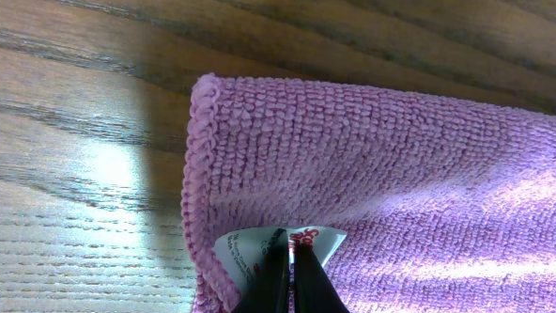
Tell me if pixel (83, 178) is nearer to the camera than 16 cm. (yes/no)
Yes

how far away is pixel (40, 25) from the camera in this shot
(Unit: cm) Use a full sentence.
From where the picture was taken, pixel (40, 25) is about 6.5 cm away.

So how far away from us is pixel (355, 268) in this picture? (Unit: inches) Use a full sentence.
Measured from the camera, pixel (355, 268) is 3.9 in away.

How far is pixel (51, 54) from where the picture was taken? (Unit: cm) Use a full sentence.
Pixel (51, 54) has a depth from the camera of 6.7 cm.

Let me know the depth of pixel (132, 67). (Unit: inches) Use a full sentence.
In camera coordinates, pixel (132, 67) has a depth of 2.8 in.

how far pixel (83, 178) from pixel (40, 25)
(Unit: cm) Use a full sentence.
Pixel (83, 178) and pixel (40, 25) sit about 3.5 cm from each other.

